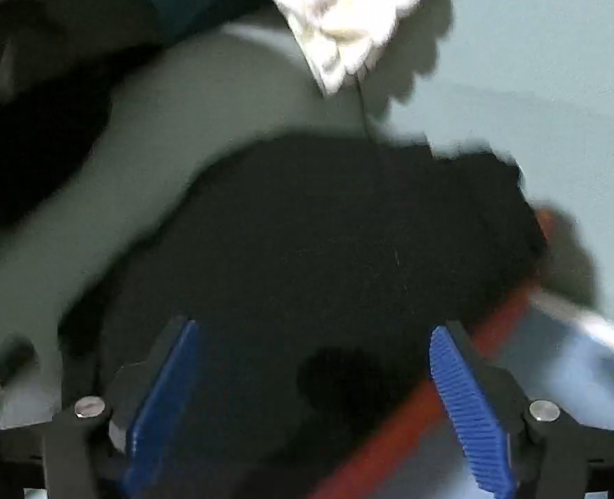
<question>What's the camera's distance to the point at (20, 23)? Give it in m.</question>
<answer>Approximately 0.168 m</answer>
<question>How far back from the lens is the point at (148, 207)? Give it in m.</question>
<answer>Approximately 0.320 m</answer>
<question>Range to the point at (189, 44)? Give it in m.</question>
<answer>Approximately 0.338 m</answer>
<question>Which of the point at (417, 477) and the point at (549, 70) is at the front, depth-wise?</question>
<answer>The point at (549, 70)</answer>
